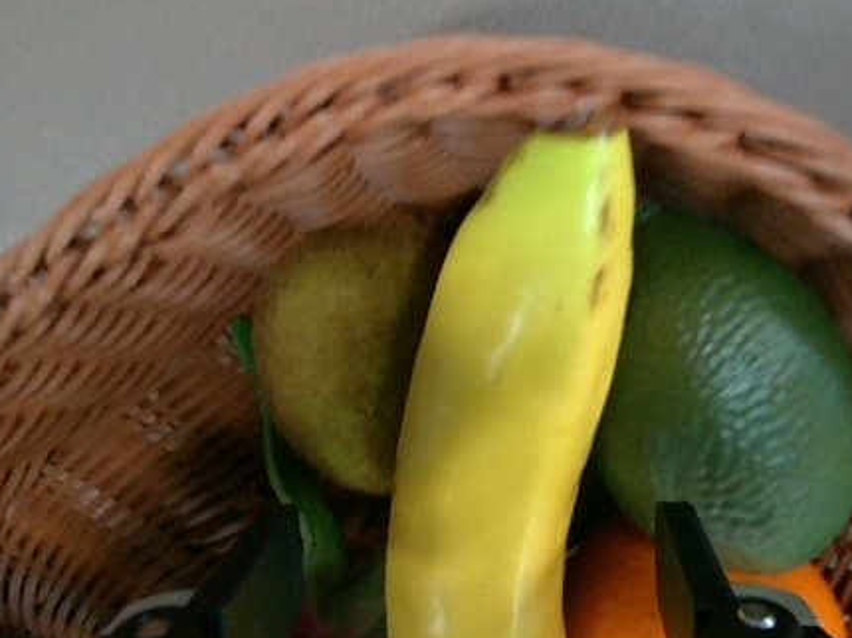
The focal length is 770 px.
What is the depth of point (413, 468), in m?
0.14
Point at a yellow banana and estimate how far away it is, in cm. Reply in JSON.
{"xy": [526, 321], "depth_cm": 13.0}
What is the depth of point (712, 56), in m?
0.21
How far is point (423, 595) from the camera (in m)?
0.14
